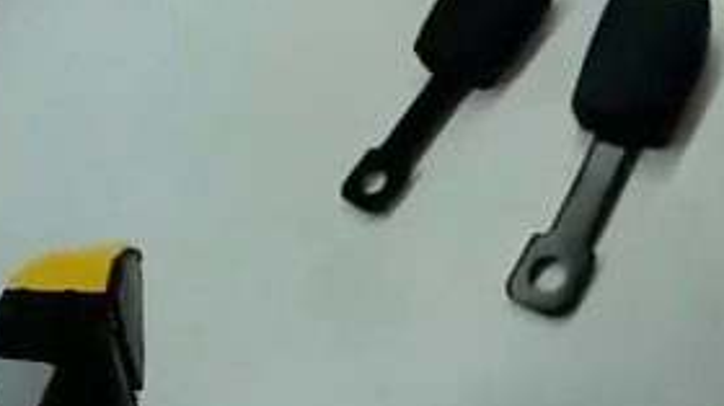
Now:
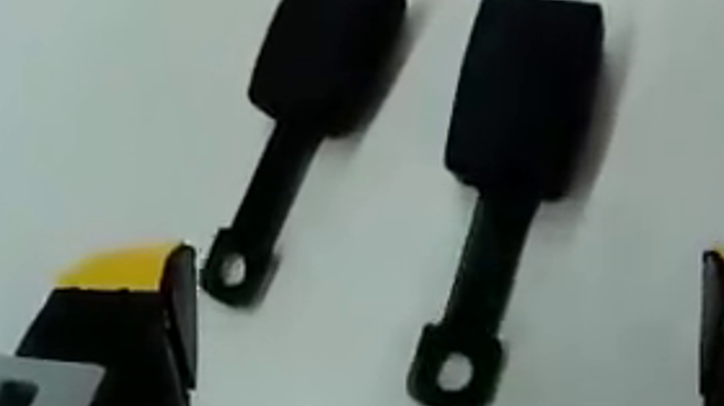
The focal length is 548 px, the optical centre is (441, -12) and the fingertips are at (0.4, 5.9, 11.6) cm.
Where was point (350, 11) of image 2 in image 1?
out of view
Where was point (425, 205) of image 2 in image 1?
[550, 141]
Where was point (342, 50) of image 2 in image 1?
[496, 20]
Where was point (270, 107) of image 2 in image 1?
[430, 61]
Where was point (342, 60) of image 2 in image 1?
[495, 28]
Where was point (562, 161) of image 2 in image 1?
[667, 118]
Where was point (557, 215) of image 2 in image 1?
[658, 161]
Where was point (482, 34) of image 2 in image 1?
[612, 13]
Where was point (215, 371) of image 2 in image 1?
[342, 265]
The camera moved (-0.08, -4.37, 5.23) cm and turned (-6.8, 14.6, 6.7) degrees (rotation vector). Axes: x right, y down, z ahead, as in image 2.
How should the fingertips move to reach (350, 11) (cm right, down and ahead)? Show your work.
Match in image 1: out of view, so can't triangulate
Estimated depth: about 22.6 cm
Right of the camera = (x - centre x) * depth / focal length = (350 - 441) * 22.6 / 548 = -3.8 cm
Down from the camera = (y - centre y) * depth / focal length = (11 - (-12)) * 22.6 / 548 = 0.9 cm
Offset = (right, down, depth) - fingertips = (-3.8, 0.9, 22.6) - (0.4, 5.9, 11.6) = (-4.2, -5.0, 11.0) cm
Is that point where the fingertips would close? no
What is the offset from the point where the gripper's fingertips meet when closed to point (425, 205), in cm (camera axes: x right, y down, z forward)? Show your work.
Match in image 1: (550, 141)
Lens distortion: small
Corrected for the turn = (550, 141) rotated by (6.8, -14.6, -6.7) degrees = (421, 65)
Shift in y = 65 - 205 = -140 px
Pixels from centre = 65 - (-12) = 77 px
Depth = (focal length * move down - pixels from centre * move ahead) / shift = (548 * (-4.37) - 77 * 5.23) / (-140) = (-2394.76 - 402.71) / (-140) = -2797.47 / (-140) = 20.0 cm
Right of the camera: about -0.6 cm
Down from the camera: about 8.3 cm
Offset = (right, down, depth) - fingertips = (-0.6, 8.3, 20.0) - (0.4, 5.9, 11.6) = (-1.0, 2.4, 8.4) cm
Is that point where the fingertips would close? no
